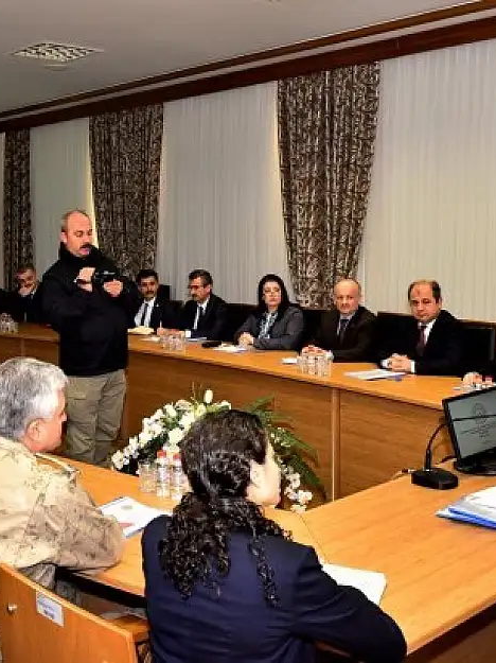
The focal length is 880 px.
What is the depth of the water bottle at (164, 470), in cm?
290.8
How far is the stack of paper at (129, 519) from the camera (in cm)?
271.5
